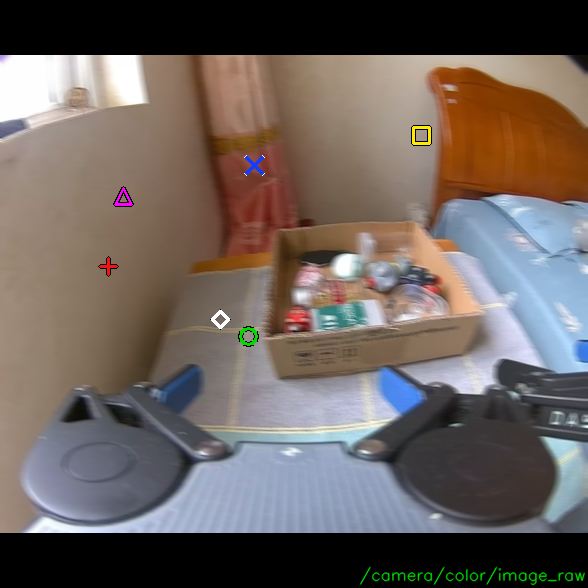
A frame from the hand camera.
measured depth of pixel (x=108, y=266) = 13 inches.
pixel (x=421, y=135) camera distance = 38 inches.
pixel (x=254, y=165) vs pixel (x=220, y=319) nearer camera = Pixel (x=220, y=319).
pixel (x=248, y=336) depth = 15 inches.
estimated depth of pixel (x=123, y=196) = 15 inches.
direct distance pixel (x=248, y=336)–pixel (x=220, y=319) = 2 inches.
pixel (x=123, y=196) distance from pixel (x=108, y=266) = 5 inches.
